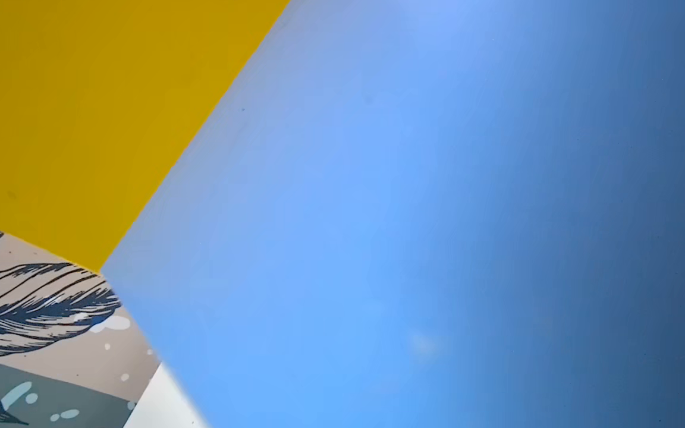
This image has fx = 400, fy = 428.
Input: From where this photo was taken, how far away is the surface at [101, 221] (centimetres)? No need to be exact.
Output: 18 cm
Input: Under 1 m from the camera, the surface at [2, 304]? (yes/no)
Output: yes
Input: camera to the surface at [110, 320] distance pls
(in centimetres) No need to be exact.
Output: 56 cm
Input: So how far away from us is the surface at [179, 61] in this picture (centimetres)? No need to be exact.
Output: 19 cm
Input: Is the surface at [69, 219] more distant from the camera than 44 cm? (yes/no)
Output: no
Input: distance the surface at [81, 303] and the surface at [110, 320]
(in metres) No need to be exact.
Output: 0.04 m
